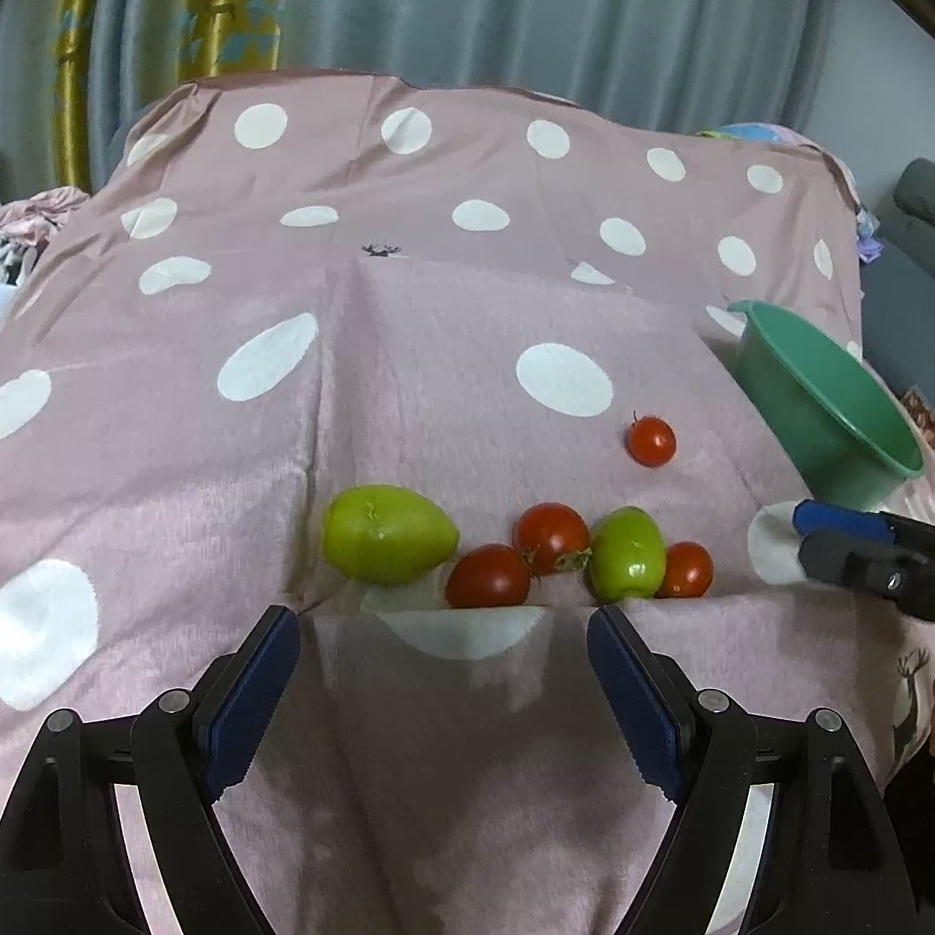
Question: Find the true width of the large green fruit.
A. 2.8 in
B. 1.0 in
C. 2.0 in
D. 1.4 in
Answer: C.

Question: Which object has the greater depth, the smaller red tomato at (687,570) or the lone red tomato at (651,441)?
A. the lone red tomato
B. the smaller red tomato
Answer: A.

